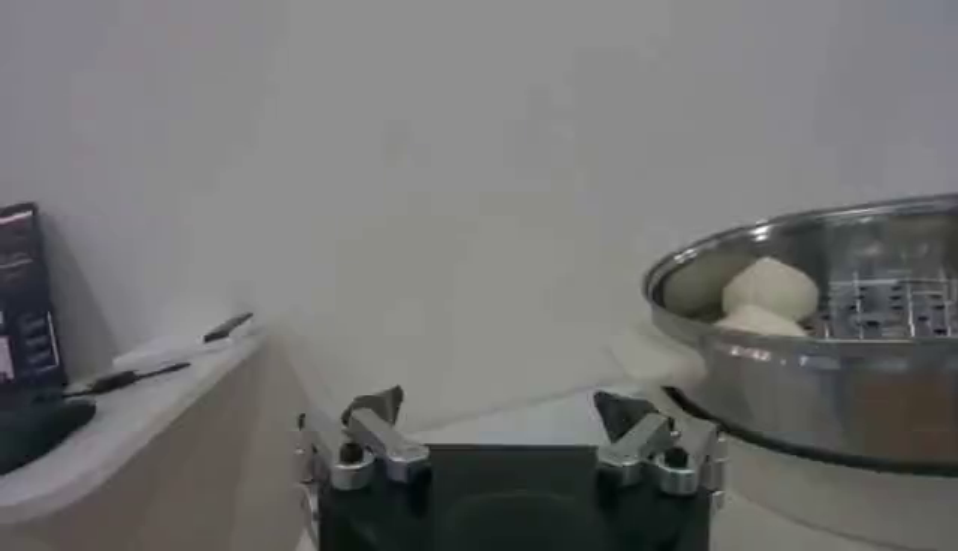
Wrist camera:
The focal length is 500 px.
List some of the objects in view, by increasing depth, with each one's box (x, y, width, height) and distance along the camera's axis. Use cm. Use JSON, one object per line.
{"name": "stainless steel steamer pot", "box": [644, 195, 314, 281], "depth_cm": 23.9}
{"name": "white steamed bun", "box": [716, 304, 91, 33], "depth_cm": 35.3}
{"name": "white steamed bun", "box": [723, 258, 96, 62], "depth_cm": 42.6}
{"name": "black computer mouse", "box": [0, 400, 96, 75], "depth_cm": 44.4}

